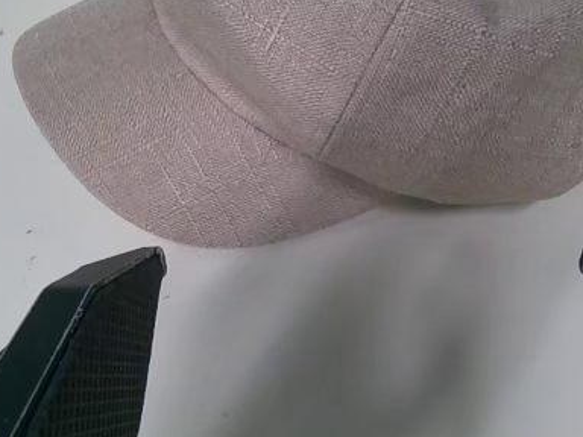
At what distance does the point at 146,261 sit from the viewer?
0.09 m

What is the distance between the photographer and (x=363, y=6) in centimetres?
13.4

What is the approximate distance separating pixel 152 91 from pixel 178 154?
26 millimetres

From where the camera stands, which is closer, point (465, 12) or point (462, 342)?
point (465, 12)

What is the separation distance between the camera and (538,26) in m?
0.14

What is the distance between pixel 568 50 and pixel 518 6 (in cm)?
2.1

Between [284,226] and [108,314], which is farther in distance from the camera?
[284,226]

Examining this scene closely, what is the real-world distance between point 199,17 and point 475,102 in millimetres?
72

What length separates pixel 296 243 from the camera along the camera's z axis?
8.33 inches

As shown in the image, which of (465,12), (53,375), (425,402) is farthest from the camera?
(425,402)

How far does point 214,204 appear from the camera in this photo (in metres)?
0.20

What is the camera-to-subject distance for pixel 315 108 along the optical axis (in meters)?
0.14

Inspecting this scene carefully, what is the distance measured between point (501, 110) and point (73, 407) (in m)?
0.13

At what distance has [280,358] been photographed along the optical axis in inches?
7.61

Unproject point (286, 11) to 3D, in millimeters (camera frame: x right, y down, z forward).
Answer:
(-1, -48, 139)

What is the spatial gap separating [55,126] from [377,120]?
12.0cm

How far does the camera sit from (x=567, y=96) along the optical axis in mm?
163

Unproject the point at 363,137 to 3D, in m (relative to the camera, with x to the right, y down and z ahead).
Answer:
(0.018, -0.020, 0.149)

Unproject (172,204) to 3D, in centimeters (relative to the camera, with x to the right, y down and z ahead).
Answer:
(-3.9, -0.5, 19.8)

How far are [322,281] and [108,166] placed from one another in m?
0.08

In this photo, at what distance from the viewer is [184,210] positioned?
7.80 inches

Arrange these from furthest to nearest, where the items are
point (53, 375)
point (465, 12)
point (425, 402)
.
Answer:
1. point (425, 402)
2. point (465, 12)
3. point (53, 375)

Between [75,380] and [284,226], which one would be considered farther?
[284,226]
